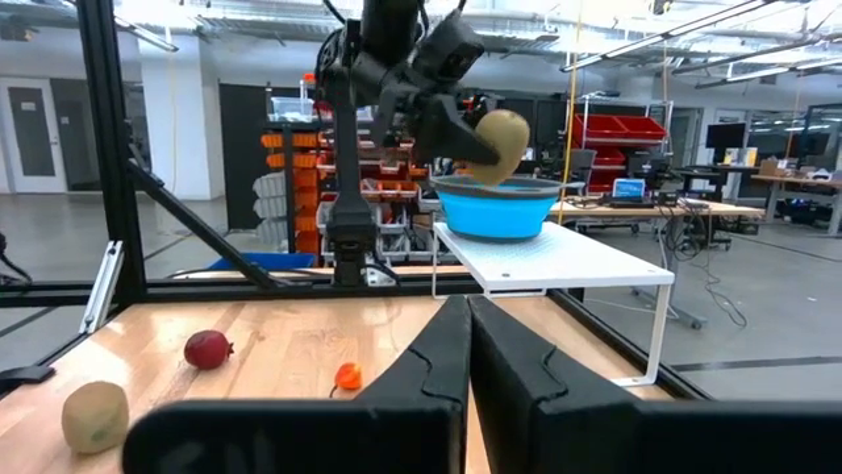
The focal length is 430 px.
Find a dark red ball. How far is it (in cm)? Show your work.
Location: (208, 349)
Opposite edges: (209, 331), (209, 369)
Size in the image = 369 - 331 = 38 px
Physical size ≈ 4.5 cm
Distance = focal length × physical size / size in the image = 430 × 4.5 / 38 = 50.9 cm
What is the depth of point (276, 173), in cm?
283.9
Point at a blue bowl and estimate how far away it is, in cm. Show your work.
Location: (495, 212)
Opposite edges: (443, 206), (549, 210)
Size in the image = √((549 - 443)² + (210 - 206)²) = 106 px
Physical size ≈ 14.7 cm
Distance = focal length × physical size / size in the image = 430 × 14.7 / 106 = 59.6 cm
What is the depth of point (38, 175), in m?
4.497
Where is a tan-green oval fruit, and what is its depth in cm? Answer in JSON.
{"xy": [95, 410], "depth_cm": 36.7}
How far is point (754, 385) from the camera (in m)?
2.051
